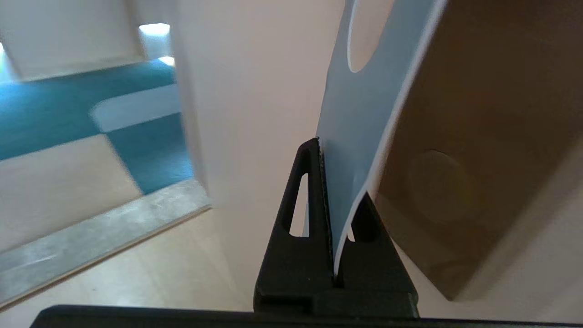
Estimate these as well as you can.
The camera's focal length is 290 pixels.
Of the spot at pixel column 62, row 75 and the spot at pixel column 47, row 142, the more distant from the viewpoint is the spot at pixel column 62, row 75.
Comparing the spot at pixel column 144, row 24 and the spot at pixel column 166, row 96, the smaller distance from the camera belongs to the spot at pixel column 166, row 96.
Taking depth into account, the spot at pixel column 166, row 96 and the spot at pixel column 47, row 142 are 0.80 m apart.
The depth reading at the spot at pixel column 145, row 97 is 2.15 m.
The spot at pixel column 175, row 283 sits 1.05 m from the camera.
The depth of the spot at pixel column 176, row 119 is 1.94 m.
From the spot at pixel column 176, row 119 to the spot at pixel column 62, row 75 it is 1.26 m.
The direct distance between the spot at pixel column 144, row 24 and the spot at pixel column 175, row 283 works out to 2.53 m.
